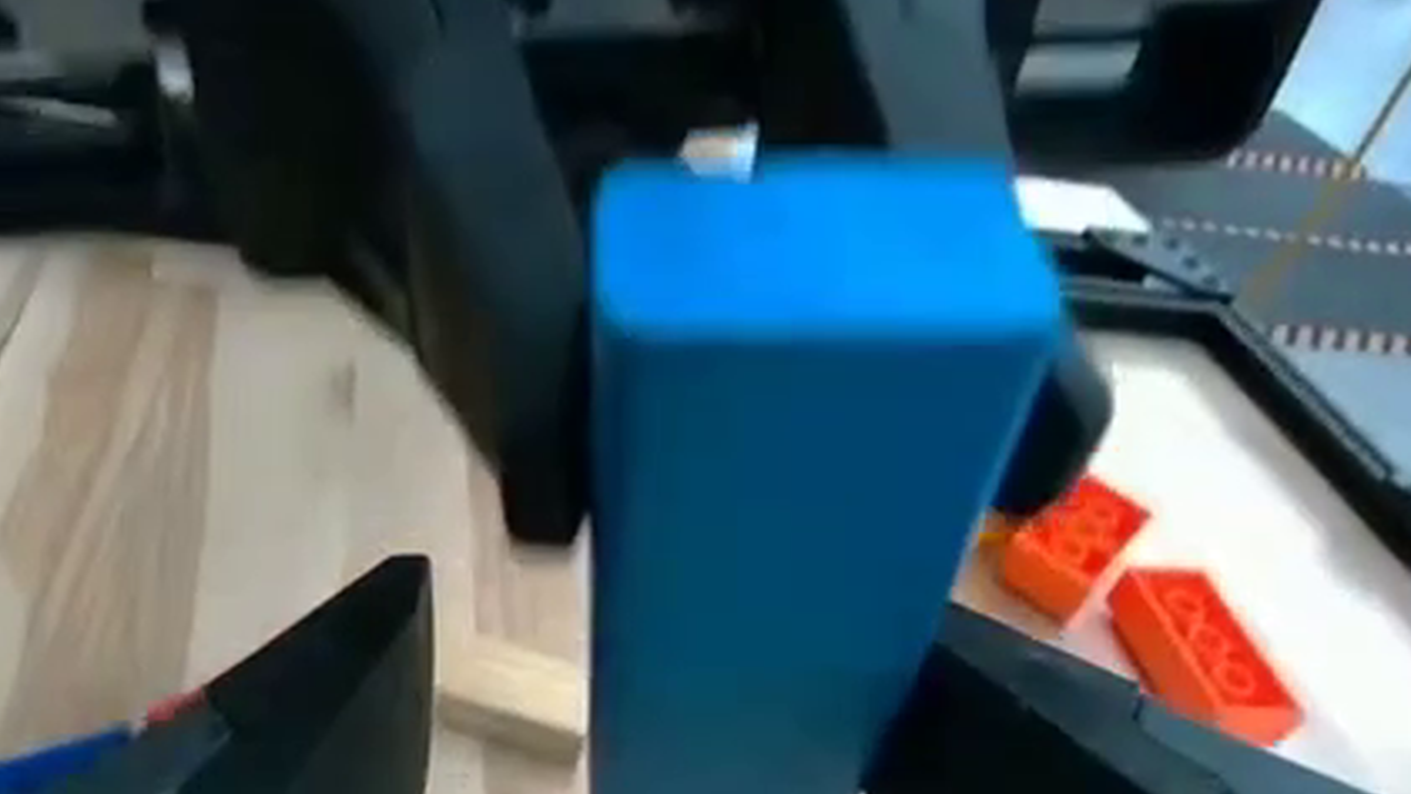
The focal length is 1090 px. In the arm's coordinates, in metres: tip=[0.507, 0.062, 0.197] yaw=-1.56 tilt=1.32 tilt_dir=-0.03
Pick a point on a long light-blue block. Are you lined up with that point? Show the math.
Long light-blue block: at (809, 480)
Spot straight below the gripper: below the image
Offset right in the image ≈ 0.000 m
Offset up in the image ≈ -0.026 m, ignoring height (the point only appears above the landing spot because of the viewpoint)
Image right, in the arm's axes = (cos(yaw), sin(yaw)) = (cos(-1.56), sin(-1.56)) = (0.011, -1.000)
Image up, in the arm's axes = (-sin(yaw), cos(yaw)) = (1.000, 0.011)
Move = offset right × image right + offset up × image up = 0.000 × (0.011, -1.000) + (-0.026) × (1.000, 0.011) = (-0.026, 0.000) m
Target = tip + move = (0.507, 0.062) + (-0.026, 0.000) = (0.481, 0.062) m
Distance to move = √((-0.026)² + 0.000²) = 0.026 m
Lined up (within 0.02 m)? 0.026 ≥ 0.02, so no
